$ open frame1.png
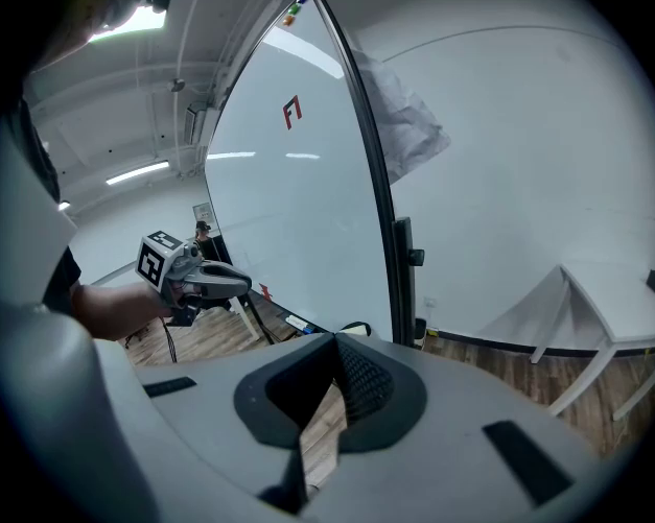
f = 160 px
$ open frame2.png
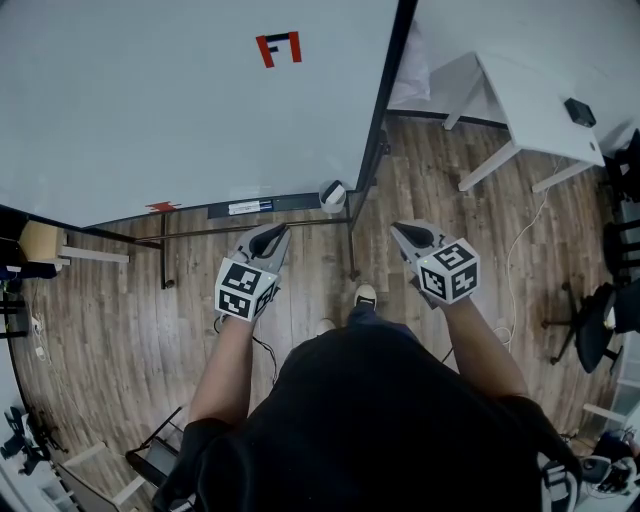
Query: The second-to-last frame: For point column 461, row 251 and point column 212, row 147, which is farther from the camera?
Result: point column 461, row 251
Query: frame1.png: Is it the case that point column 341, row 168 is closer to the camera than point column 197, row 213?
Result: yes
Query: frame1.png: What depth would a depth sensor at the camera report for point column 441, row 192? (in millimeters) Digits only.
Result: 764
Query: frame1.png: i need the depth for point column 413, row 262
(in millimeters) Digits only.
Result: 205
